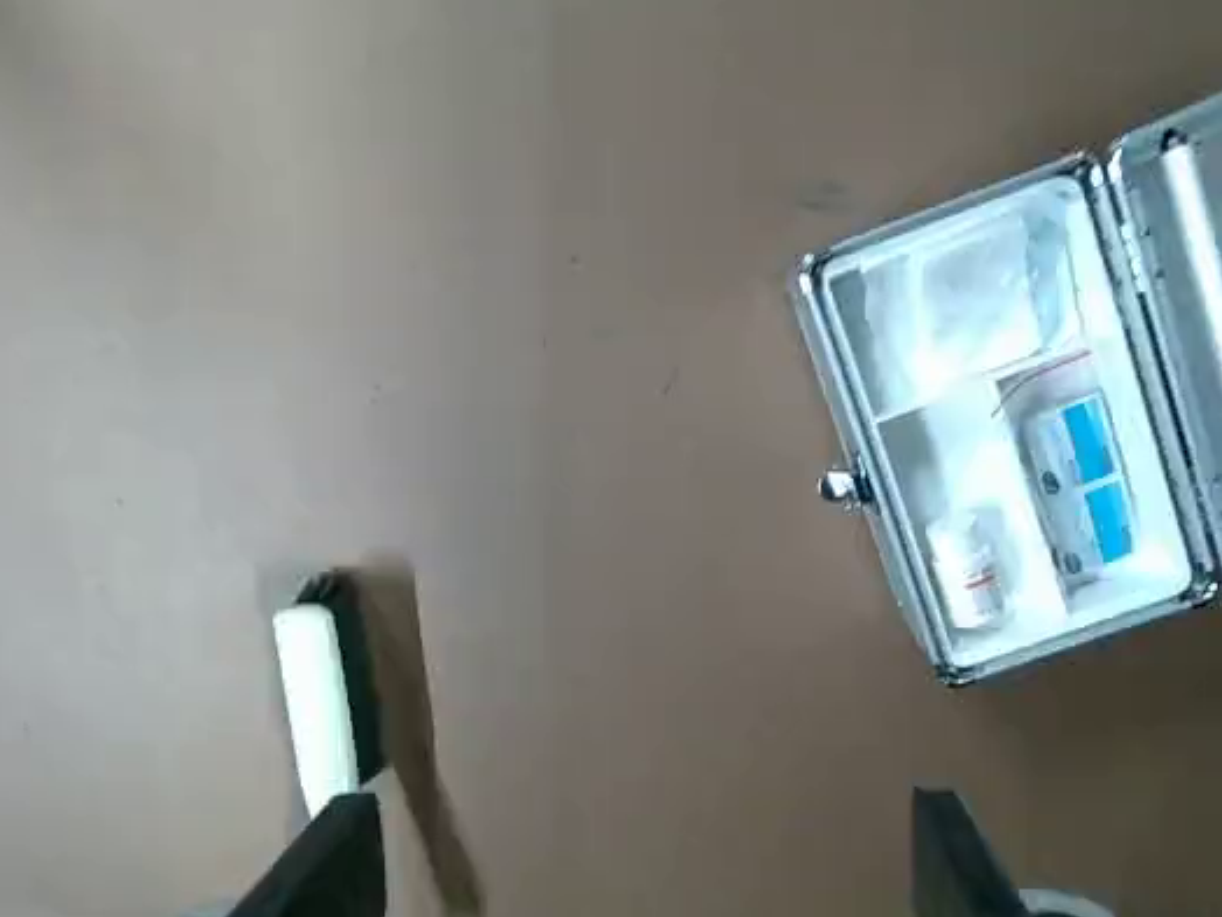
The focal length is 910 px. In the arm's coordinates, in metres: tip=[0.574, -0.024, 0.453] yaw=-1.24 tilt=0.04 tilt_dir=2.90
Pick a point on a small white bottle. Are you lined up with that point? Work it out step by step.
Small white bottle: at (964, 561)
Spot straight below the gripper: (709, 462)
Error right in the picture ≈ 0.143 m
Error up in the picture ≈ -0.043 m
Picture right, in the arm's axes = (cos(yaw), sin(yaw)) = (cos(-1.24), sin(-1.24)) = (0.325, -0.946)
Picture up, in the arm's axes = (-sin(yaw), cos(yaw)) = (0.946, 0.325)
Move = error right * picture right + error up * picture up = 0.143 * (0.325, -0.946) + (-0.043) * (0.946, 0.325) = (0.006, -0.149) m
New position = tip + move = (0.574, -0.024) + (0.006, -0.149) = (0.580, -0.173) m
Distance to move = sqrt(0.006^2 + (-0.149)^2) = 0.149 m
Lined up (within 0.02 m)? 0.149 >= 0.02, so no
